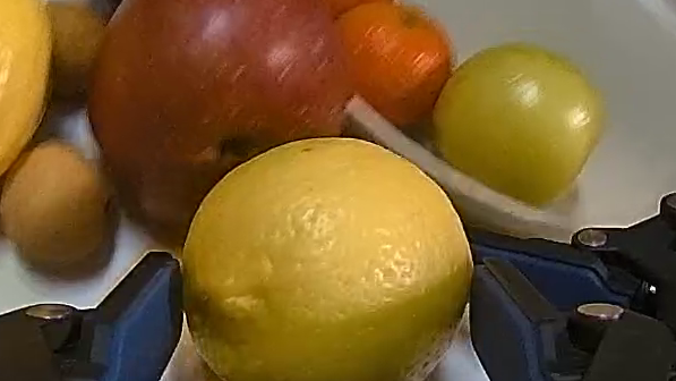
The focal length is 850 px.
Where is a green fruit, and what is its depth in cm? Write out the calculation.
Location: (518, 117)
Edges: (450, 79), (588, 157)
Size in the image = √((588 - 450)² + (157 - 79)²) = 159 px
Physical size ≈ 4.3 cm
Distance = focal length × physical size / size in the image = 850 × 4.3 / 159 = 23.0 cm
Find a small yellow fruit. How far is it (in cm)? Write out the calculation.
Location: (58, 199)
Edges: (15, 166), (100, 251)
Size in the image = √((100 - 15)² + (251 - 166)²) = 120 px
Physical size ≈ 2.8 cm
Distance = focal length × physical size / size in the image = 850 × 2.8 / 120 = 19.8 cm
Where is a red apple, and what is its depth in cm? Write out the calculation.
Location: (222, 56)
Edges: (98, 139), (322, 2)
Size in the image = √((322 - 98)² + (139 - 2)²) = 263 px
Physical size ≈ 6.0 cm
Distance = focal length × physical size / size in the image = 850 × 6.0 / 263 = 19.4 cm
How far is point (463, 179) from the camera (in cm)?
21.7
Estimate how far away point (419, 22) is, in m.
0.242
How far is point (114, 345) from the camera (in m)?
0.103
